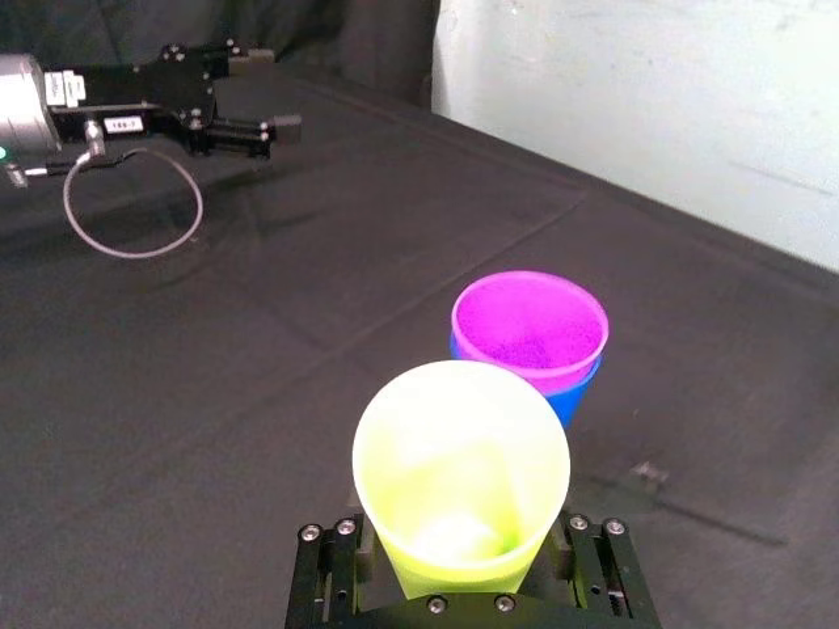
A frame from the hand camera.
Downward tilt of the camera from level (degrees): 41
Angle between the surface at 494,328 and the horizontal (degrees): 78
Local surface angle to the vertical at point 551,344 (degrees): 10
